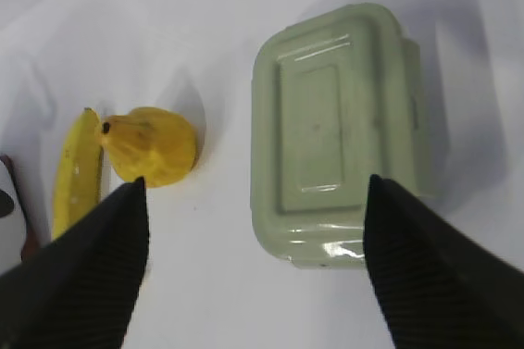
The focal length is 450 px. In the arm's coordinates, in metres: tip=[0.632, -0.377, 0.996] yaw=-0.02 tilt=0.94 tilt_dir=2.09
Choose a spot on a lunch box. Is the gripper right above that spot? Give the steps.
Lunch box: pixel (342, 130)
Spot straight below the gripper: (429, 241)
Error right in the image ≈ -0.025 m
Error up in the image ≈ 0.058 m
Image right, in the arm's axes = (cos(yaw), sin(yaw)) = (cos(-0.02), sin(-0.02)) = (1.000, -0.020)
Image up, in the arm's axes = (-sin(yaw), cos(yaw)) = (0.020, 1.000)
Move = error right × image right + error up × image up = -0.025 × (1.000, -0.020) + 0.058 × (0.020, 1.000) = (-0.024, 0.059) m
Goal = tip + move = (0.632, -0.377) + (-0.024, 0.059) = (0.608, -0.318) m
Length of the move = √((-0.024)² + 0.059²) = 0.064 m
Lined up (within 0.02 m)? 0.064 ≥ 0.02, so no
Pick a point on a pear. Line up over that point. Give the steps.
Pear: pixel (151, 144)
Spot straight below the gripper: (429, 241)
Error right in the image ≈ -0.190 m
Error up in the image ≈ 0.078 m
Image right, in the arm's axes = (cos(yaw), sin(yaw)) = (cos(-0.02), sin(-0.02)) = (1.000, -0.020)
Image up, in the arm's axes = (-sin(yaw), cos(yaw)) = (0.020, 1.000)
Move = error right × image right + error up × image up = -0.190 × (1.000, -0.020) + 0.078 × (0.020, 1.000) = (-0.188, 0.082) m
Goal = tip + move = (0.632, -0.377) + (-0.188, 0.082) = (0.444, -0.295) m
Length of the move = √((-0.188)² + 0.082²) = 0.205 m
Lined up already (within 0.02 m)? 0.205 ≥ 0.02, so no
